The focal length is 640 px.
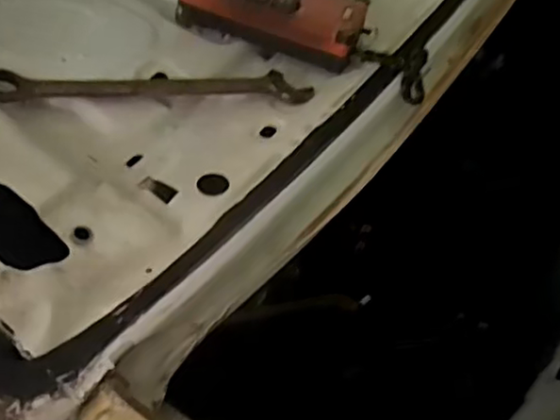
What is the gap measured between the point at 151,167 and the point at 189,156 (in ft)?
0.102

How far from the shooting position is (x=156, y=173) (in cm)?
48.4

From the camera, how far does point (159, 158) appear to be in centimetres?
49.2

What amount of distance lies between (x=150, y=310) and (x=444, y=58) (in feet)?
1.335

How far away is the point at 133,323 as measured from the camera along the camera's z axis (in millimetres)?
398

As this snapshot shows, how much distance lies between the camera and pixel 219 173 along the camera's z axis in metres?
0.491

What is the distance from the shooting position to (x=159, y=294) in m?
0.412

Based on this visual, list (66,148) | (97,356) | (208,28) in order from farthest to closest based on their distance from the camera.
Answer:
(208,28), (66,148), (97,356)

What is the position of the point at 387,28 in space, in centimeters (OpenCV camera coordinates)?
(10.2, -17.1, 60.6)

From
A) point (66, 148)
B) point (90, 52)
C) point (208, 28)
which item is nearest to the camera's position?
point (66, 148)

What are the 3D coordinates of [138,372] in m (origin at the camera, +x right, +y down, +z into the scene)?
(-0.090, 0.103, 0.410)

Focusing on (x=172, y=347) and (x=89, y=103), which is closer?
(x=172, y=347)

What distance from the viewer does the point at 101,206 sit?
44.3 cm

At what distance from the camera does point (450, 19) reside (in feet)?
2.050

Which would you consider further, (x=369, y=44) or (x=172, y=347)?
(x=369, y=44)

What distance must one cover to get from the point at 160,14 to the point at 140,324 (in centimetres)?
31.0

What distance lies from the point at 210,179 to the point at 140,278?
0.095m

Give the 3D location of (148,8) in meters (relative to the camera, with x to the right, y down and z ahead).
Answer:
(-0.119, -0.182, 0.582)

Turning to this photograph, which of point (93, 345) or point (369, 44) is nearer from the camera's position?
point (93, 345)

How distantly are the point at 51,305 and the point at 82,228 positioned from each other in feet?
0.200

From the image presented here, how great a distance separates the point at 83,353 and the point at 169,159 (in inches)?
6.58

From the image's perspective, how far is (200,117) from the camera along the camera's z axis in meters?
0.517

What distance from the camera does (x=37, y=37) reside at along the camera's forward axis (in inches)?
20.19
